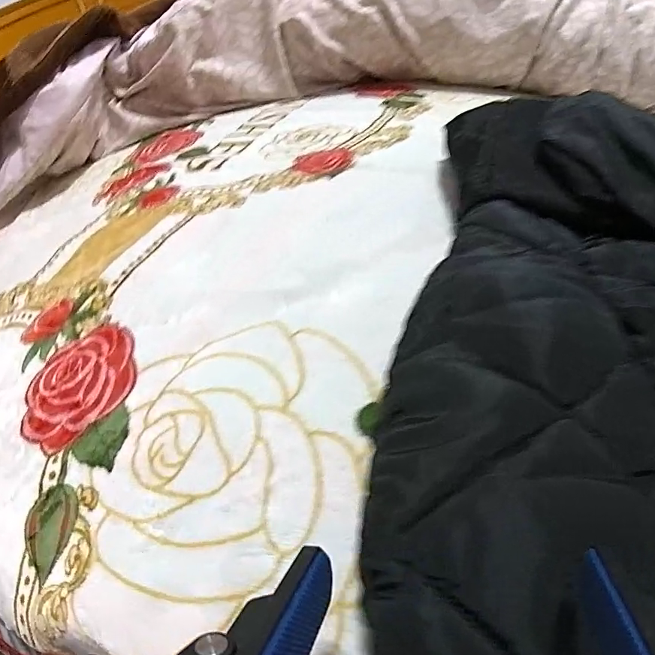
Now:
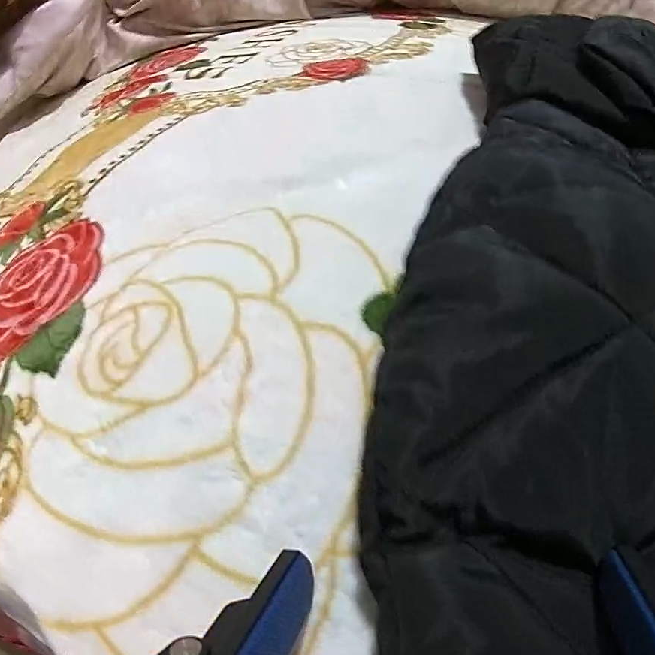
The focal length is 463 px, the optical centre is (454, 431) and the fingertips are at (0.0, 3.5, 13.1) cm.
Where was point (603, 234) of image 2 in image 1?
[544, 341]
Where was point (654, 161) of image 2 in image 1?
[601, 252]
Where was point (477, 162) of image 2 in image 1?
[442, 284]
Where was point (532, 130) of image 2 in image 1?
[492, 238]
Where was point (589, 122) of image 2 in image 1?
[546, 217]
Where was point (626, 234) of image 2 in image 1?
[565, 337]
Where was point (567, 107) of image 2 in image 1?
[526, 205]
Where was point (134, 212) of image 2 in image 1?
[157, 320]
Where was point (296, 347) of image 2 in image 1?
[306, 449]
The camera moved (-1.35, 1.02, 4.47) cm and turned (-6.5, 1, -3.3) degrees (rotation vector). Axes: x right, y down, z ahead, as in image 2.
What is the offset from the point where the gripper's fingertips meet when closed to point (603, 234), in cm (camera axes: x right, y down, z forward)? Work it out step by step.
Same point in image 1: (544, 341)
Lens distortion: too large to triangulate
Depth by eye ≈ 14.3 cm
Right of the camera ≈ 5.1 cm
Down from the camera ≈ -6.8 cm
Offset = (right, down, depth) − fingertips = (5.1, -6.8, 14.3) − (0.0, 3.5, 13.1) = (5.1, -10.3, 1.2) cm
Between the fingers? no
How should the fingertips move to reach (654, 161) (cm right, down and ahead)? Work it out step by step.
Same point in image 1: (601, 252)
Lens distortion: too large to triangulate
Depth by eye ≈ 19.2 cm
Right of the camera ≈ 10.3 cm
Down from the camera ≈ -13.9 cm
Offset = (right, down, depth) − fingertips = (10.3, -13.9, 19.2) − (0.0, 3.5, 13.1) = (10.3, -17.4, 6.1) cm
Between the fingers? no
